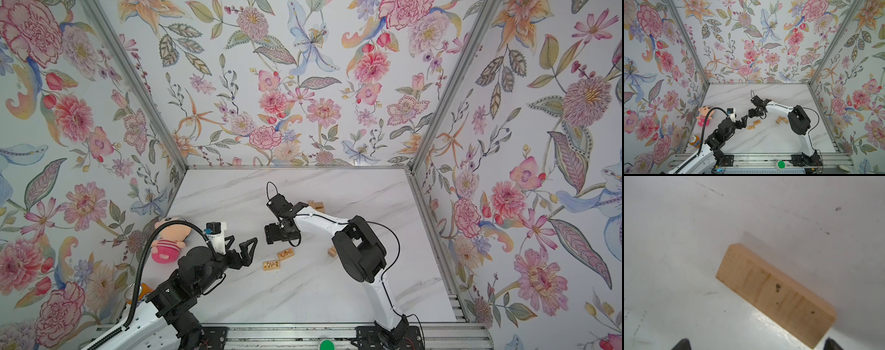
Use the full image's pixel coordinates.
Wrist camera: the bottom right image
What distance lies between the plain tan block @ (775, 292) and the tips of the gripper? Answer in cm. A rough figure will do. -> roughly 3 centimeters
